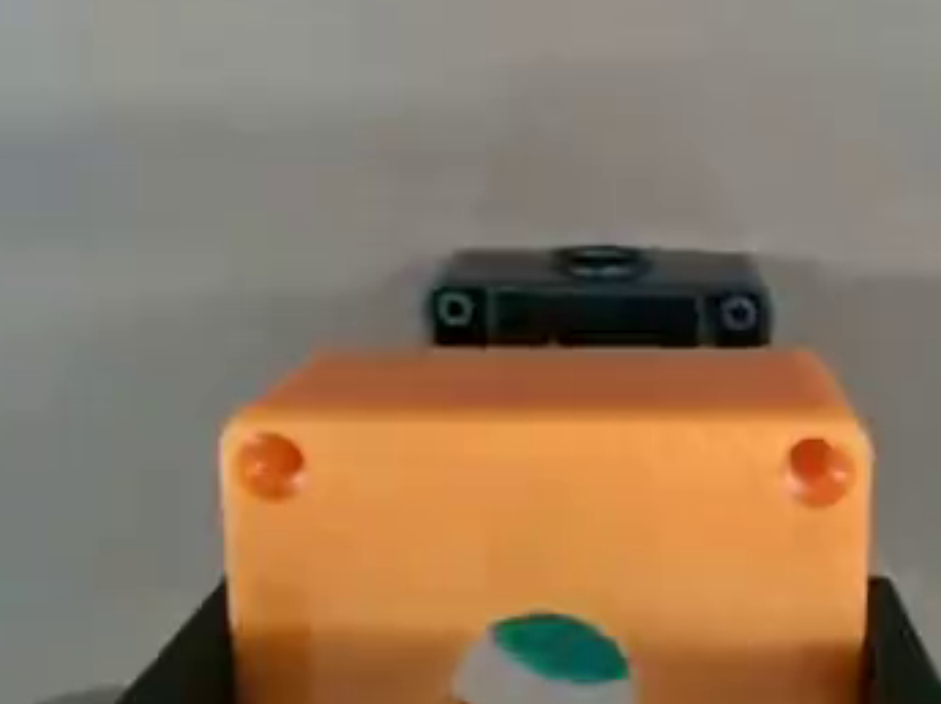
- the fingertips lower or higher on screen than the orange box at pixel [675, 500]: lower
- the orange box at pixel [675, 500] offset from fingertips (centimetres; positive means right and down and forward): [+1, -3, -3]
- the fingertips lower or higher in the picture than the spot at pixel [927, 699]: higher
